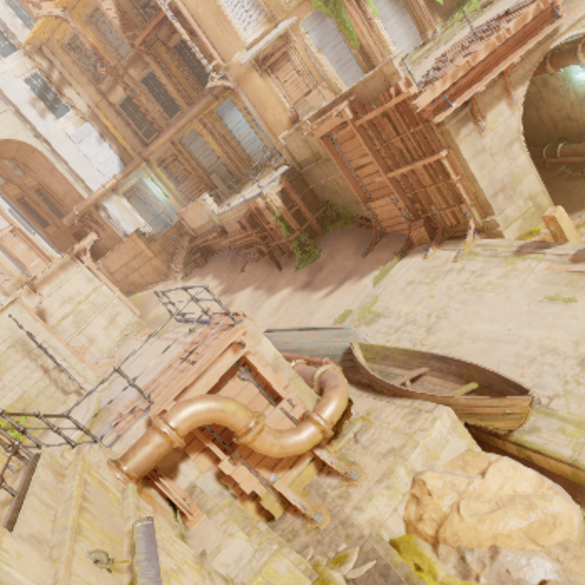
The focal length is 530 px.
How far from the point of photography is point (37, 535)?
16.2 feet

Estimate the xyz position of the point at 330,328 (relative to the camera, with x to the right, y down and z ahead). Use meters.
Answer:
(1.08, 1.06, 14.70)

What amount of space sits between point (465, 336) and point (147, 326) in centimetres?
2009

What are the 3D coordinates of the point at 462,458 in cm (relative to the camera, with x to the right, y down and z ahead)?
(325, 318, 961)

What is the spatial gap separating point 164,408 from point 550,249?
1058 centimetres

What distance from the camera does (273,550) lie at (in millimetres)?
7612

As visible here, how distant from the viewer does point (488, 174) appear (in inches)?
617

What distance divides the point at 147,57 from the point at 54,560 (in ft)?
109

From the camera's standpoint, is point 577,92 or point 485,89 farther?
point 577,92

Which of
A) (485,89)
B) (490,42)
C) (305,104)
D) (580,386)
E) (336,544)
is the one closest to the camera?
(336,544)

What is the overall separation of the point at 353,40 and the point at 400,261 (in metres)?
12.6

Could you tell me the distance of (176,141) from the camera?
3534cm

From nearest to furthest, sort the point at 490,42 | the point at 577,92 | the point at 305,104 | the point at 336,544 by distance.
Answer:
1. the point at 336,544
2. the point at 490,42
3. the point at 577,92
4. the point at 305,104

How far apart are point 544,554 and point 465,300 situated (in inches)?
296

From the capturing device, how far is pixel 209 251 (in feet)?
105

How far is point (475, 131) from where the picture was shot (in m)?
15.4

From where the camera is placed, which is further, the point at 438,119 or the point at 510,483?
the point at 438,119

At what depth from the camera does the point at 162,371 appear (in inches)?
449

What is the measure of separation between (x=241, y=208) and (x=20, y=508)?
20187 millimetres

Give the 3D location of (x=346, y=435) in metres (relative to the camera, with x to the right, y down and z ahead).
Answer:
(1.18, 3.06, 10.98)

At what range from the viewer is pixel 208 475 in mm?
10139

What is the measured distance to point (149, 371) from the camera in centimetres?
1251

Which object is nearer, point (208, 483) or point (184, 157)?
point (208, 483)
